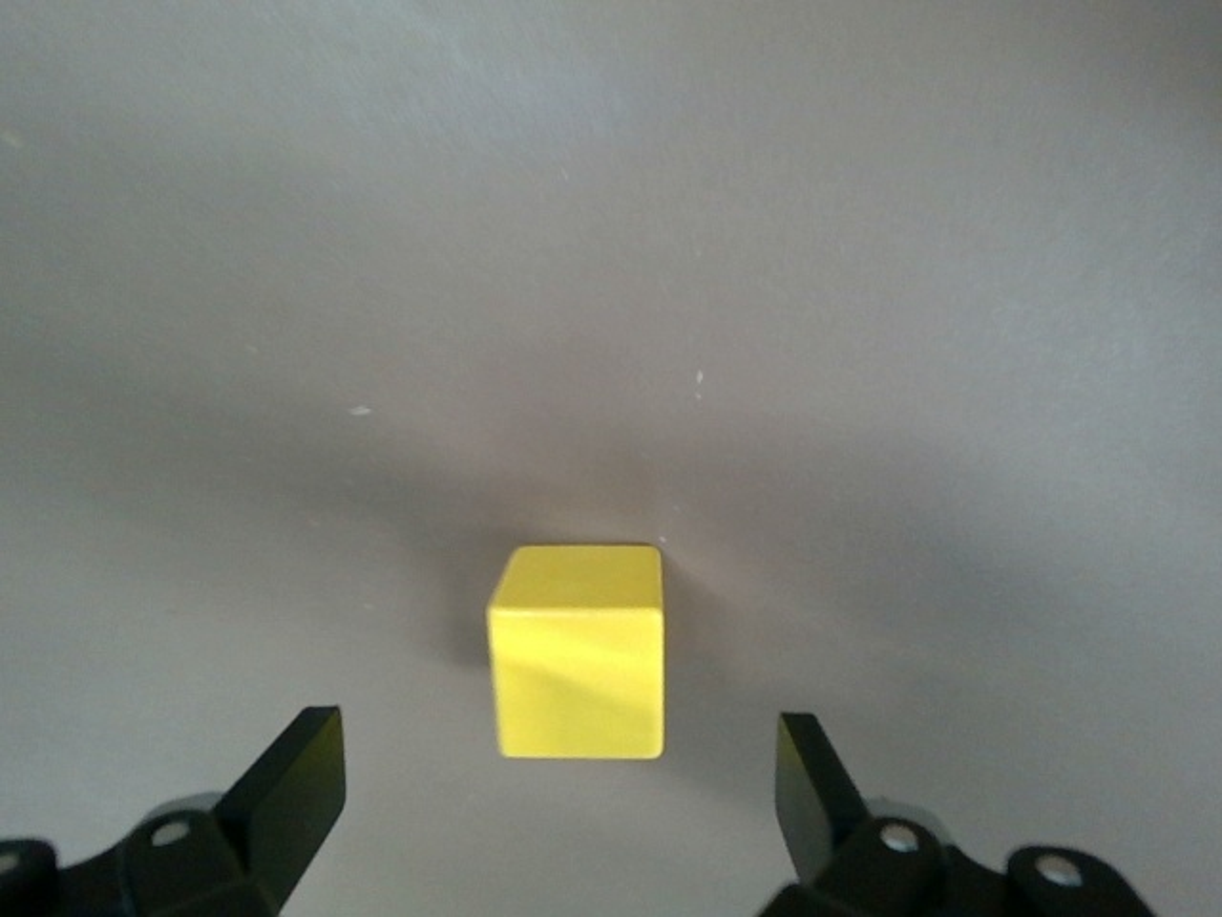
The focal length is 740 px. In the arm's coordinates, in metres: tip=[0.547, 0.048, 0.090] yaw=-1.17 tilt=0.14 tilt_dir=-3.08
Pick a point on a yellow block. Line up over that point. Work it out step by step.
Yellow block: pixel (575, 610)
Going straight down, the gripper lands at: (584, 628)
Offset right in the picture ≈ -0.003 m
Offset up in the picture ≈ 0.006 m
Picture right, in the arm's axes = (cos(yaw), sin(yaw)) = (cos(-1.17), sin(-1.17)) = (0.390, -0.921)
Picture up, in the arm's axes = (-sin(yaw), cos(yaw)) = (0.921, 0.390)
Move = offset right × picture right + offset up × picture up = -0.003 × (0.390, -0.921) + 0.006 × (0.921, 0.390) = (0.004, 0.005) m
Goal = tip + move = (0.547, 0.048) + (0.004, 0.005) = (0.551, 0.053) m
Distance to move = √(0.004² + 0.005²) = 0.006 m
Lined up before the move (within 0.02 m)? 0.006 < 0.02, so yes
